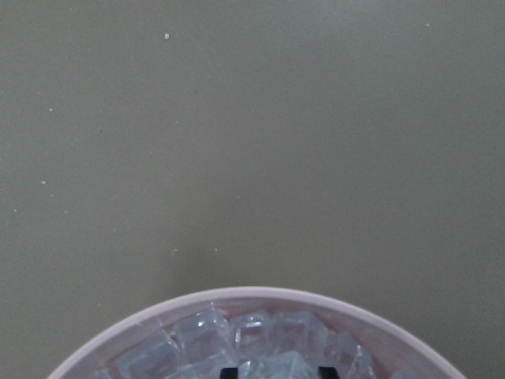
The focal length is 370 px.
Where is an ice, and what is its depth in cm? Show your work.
Location: (251, 329)
Edges: (247, 314), (258, 356)
Size in the image = sqrt((258 - 247)**2 + (356 - 314)**2) = 43 px
Real size ~ 1.9 cm
Distance = focal length * real size / size in the image = 370 * 1.9 / 43 = 16.3 cm
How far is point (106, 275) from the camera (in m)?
0.229
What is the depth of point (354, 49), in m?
0.246
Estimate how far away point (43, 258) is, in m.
0.232
